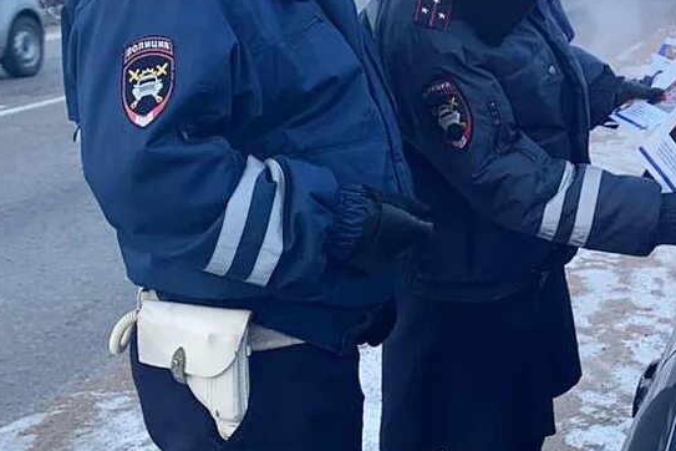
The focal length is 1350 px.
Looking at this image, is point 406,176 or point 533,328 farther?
point 533,328

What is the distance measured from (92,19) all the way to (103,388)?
3.01 m

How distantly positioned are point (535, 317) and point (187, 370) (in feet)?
2.95

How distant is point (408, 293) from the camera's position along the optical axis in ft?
8.81

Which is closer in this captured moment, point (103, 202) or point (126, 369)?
point (103, 202)

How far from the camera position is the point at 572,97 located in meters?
2.64

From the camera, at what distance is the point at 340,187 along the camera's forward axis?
208cm

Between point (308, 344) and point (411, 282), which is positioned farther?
point (411, 282)

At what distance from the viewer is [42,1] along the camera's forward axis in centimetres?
2090

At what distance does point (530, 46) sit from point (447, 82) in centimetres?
22

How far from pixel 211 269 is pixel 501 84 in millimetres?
767

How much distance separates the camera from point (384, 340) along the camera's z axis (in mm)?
2576

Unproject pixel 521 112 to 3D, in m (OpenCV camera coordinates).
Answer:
(0.35, -0.21, 2.54)

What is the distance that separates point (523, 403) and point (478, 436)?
12cm

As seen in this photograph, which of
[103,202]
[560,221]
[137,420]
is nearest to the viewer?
[103,202]

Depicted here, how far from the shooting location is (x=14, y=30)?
13.4 metres

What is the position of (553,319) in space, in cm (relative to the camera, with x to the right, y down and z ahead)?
(44, 19, 277)

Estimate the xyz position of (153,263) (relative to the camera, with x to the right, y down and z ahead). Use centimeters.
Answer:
(-28, 6, 210)

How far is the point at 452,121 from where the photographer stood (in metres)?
2.42

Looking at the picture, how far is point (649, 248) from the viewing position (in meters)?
2.42

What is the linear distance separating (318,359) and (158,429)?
0.92ft

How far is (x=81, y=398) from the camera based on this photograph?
4.76 metres

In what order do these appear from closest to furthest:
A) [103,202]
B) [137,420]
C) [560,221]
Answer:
[103,202] → [560,221] → [137,420]
